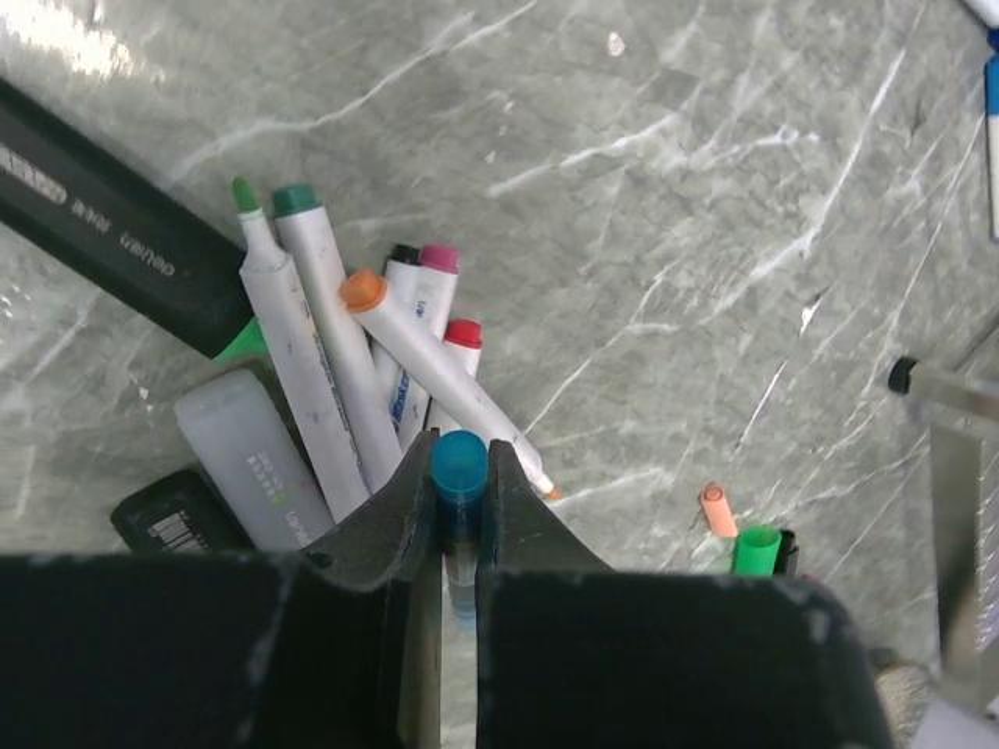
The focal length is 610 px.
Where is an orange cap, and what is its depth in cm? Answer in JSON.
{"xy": [366, 287], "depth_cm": 16.0}
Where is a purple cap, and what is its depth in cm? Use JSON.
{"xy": [439, 256], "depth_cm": 18.3}
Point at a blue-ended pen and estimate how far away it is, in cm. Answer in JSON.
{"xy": [459, 461], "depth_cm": 11.2}
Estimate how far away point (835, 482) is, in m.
0.381
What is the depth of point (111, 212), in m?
0.133
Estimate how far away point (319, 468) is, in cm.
17.6
